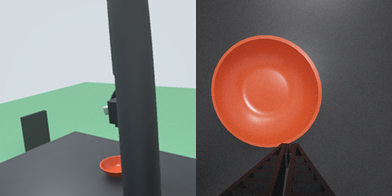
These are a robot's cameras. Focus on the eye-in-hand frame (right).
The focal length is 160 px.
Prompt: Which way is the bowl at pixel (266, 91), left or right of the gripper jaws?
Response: Left, I think.

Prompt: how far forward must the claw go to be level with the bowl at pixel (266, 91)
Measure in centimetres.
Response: I'd say 5.6 centimetres.

